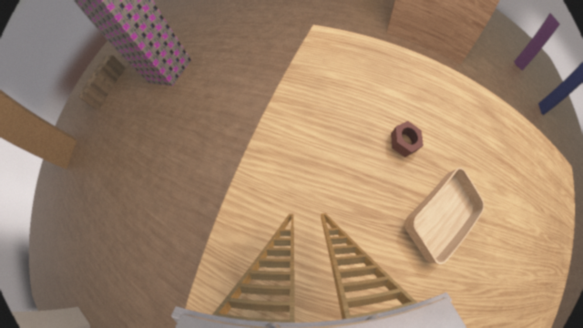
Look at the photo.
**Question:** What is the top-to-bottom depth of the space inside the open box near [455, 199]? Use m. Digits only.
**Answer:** 0.019

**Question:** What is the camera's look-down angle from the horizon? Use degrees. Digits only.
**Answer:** 71

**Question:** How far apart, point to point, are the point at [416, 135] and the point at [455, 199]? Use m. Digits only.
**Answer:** 0.089

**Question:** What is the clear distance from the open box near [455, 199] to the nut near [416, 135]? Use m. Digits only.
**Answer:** 0.045

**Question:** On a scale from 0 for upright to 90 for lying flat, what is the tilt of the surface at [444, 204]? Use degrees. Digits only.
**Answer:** 90

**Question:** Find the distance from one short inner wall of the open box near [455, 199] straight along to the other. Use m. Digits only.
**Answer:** 0.090

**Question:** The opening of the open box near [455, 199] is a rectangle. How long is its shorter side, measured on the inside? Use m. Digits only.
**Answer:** 0.058

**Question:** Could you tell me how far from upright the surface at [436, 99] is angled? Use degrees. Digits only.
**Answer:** 90

